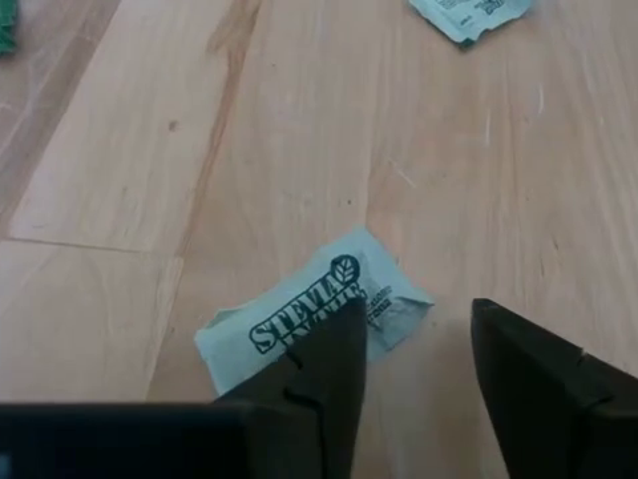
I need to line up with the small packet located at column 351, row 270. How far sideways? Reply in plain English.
0.6 inches to the left, approximately.
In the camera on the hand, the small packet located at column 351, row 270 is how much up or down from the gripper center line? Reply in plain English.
Looks like 0.3 inches up.
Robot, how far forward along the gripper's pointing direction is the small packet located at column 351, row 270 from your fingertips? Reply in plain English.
0.4 inches in the pointing direction.
